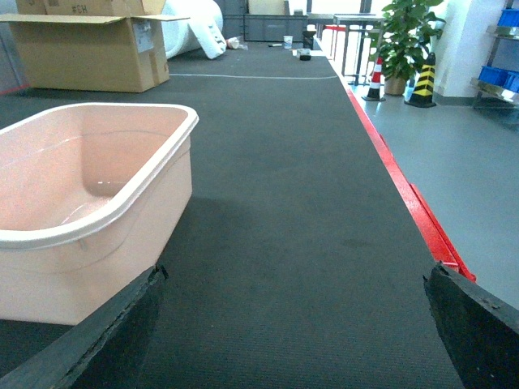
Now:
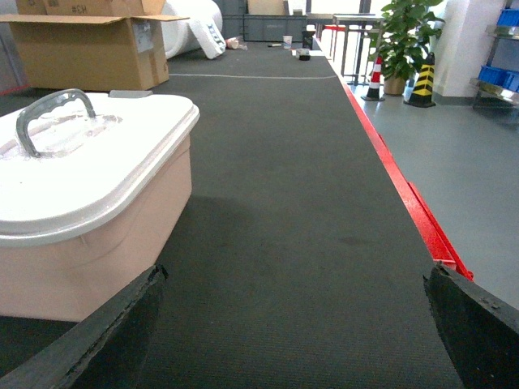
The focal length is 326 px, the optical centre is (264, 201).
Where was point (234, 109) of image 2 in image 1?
[235, 109]
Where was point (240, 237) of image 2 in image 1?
[241, 238]
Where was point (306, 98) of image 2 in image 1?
[306, 98]
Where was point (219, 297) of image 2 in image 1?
[220, 299]
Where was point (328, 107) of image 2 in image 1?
[329, 107]
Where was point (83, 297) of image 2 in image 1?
[83, 301]
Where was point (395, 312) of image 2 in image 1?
[397, 315]
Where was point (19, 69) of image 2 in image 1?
[19, 69]
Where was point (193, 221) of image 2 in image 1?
[193, 223]
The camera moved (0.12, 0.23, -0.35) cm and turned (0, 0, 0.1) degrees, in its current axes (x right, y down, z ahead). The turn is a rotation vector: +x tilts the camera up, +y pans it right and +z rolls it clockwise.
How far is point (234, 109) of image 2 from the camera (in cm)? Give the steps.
Same point in image 1: (235, 109)
Lens distortion: small
Without the rotation = (235, 109) rotated by (0, 0, -0.1) degrees = (235, 109)
Parallax in x = 235 - 234 = 1 px, too small to triangulate
Depth ~ 103.5 cm
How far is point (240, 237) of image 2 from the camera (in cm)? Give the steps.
Same point in image 1: (241, 238)
Lens distortion: small
Without the rotation = (241, 238) rotated by (0, 0, -0.1) degrees = (241, 238)
Parallax in x = 241 - 240 = 1 px, too small to triangulate
Depth ~ 46.8 cm
